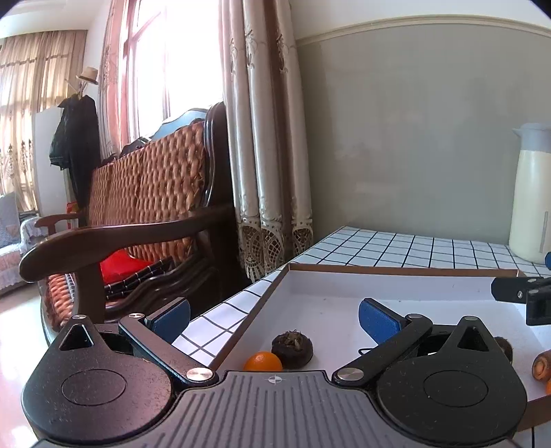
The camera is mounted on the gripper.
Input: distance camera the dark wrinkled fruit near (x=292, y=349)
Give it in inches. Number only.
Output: 8.2
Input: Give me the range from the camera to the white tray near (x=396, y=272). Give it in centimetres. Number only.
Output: 29.0
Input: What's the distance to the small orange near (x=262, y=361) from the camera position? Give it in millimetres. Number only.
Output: 190
